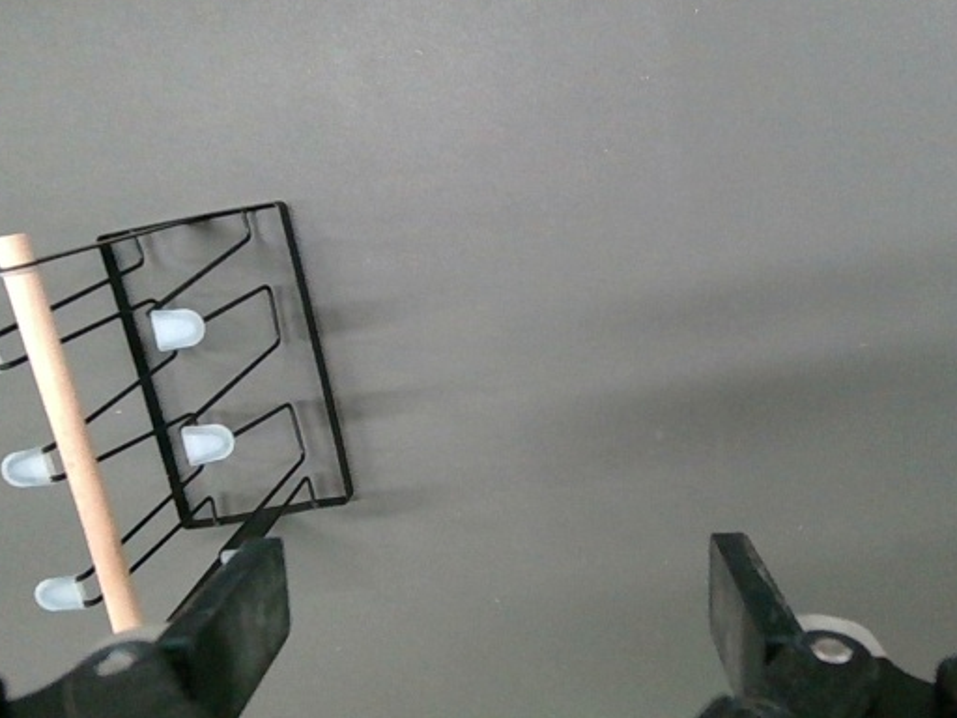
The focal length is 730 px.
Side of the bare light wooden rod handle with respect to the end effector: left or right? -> Left.
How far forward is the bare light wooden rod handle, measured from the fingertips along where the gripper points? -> Still 175 mm.
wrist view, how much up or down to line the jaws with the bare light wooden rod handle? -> A correction of 59 mm up.
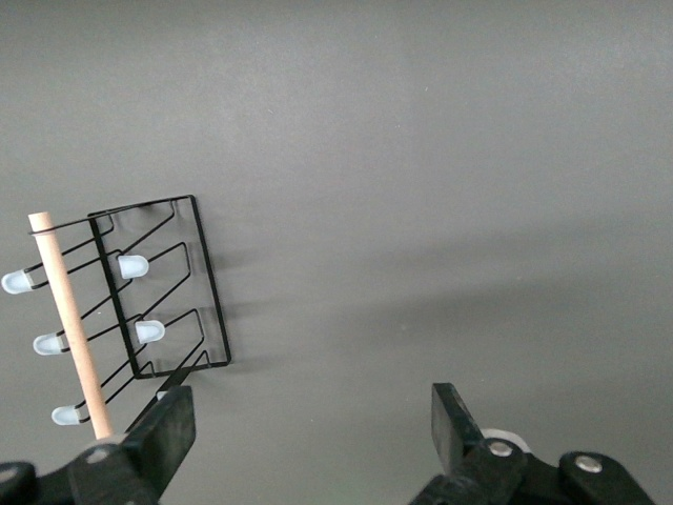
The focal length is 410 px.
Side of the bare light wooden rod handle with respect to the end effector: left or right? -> Left.
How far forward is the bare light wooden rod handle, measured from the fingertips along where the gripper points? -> Still 171 mm.
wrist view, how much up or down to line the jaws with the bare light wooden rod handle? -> A correction of 76 mm up.
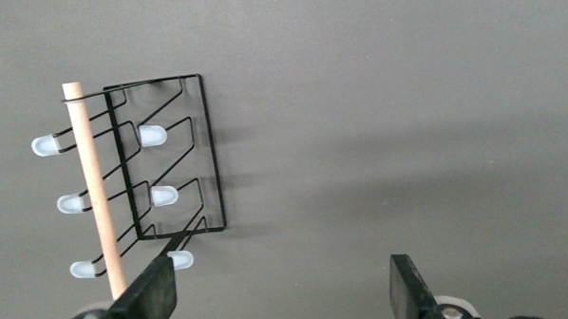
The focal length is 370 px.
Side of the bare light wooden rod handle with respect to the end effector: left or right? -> Left.
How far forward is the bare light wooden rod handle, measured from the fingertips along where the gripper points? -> Still 169 mm.
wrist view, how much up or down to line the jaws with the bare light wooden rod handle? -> A correction of 93 mm up.
